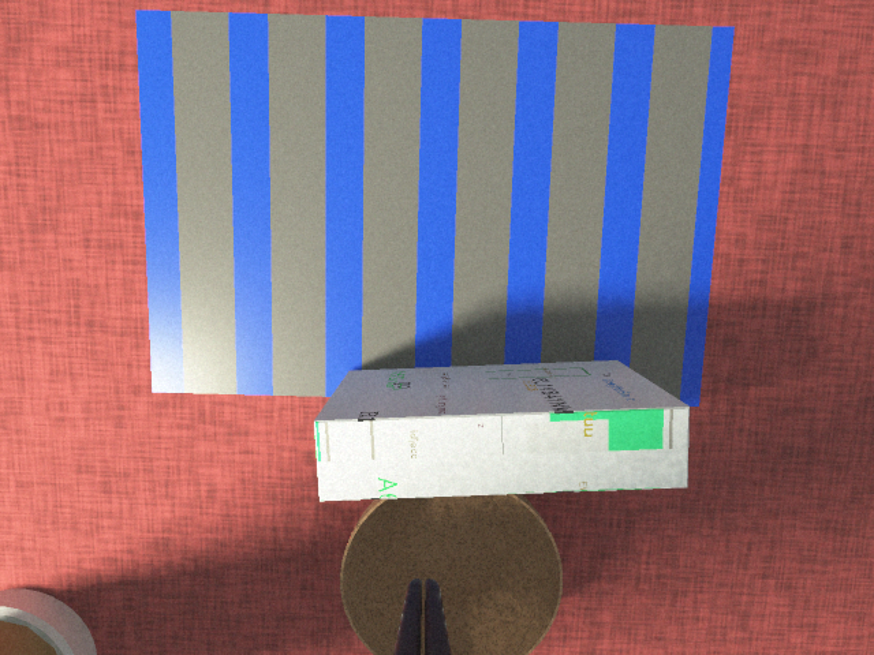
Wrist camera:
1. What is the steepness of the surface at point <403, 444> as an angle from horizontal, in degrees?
~0 degrees.
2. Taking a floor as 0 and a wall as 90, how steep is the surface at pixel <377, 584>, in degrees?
~58 degrees.
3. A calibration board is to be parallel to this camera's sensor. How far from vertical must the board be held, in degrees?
~82 degrees.
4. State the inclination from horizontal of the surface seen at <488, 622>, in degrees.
~62 degrees.
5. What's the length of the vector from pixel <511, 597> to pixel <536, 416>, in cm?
~15cm.
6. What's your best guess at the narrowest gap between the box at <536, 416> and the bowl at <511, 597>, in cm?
~1cm.
